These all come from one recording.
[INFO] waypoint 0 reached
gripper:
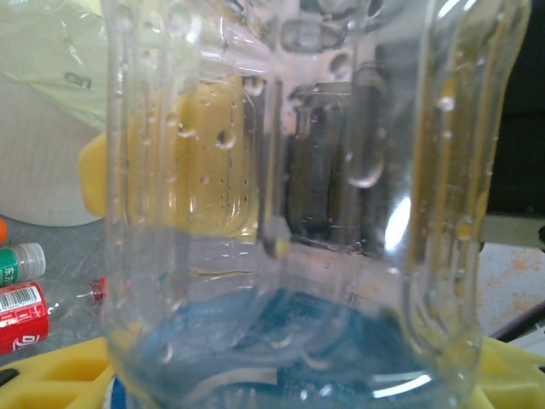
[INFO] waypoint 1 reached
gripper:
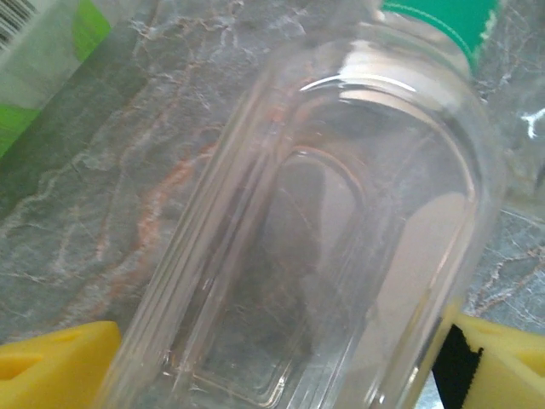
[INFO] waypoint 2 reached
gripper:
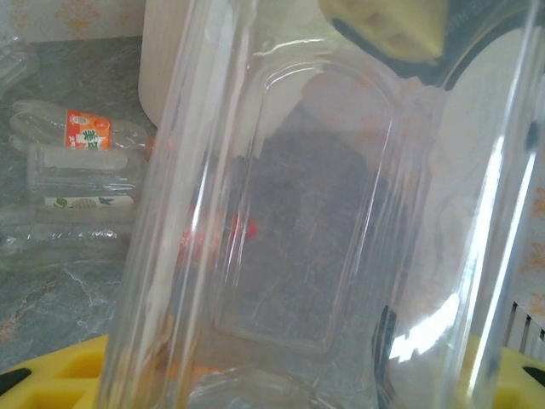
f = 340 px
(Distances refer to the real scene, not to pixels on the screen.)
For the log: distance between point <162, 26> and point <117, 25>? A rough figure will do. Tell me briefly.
The straight-line distance between point <162, 26> and point <117, 25> is 22 centimeters.
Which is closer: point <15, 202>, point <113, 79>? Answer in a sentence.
Comparing point <15, 202> with point <113, 79>, the nearer to the camera is point <15, 202>.
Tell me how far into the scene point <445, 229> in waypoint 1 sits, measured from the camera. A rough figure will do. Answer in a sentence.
The distance from the camera to point <445, 229> in waypoint 1 is 12 centimeters.
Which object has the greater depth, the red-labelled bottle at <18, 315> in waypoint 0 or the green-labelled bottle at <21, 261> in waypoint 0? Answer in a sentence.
Between the red-labelled bottle at <18, 315> in waypoint 0 and the green-labelled bottle at <21, 261> in waypoint 0, the more distant from the lens is the green-labelled bottle.
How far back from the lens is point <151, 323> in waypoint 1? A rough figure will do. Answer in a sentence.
From the lens, point <151, 323> in waypoint 1 is about 11 centimeters away.
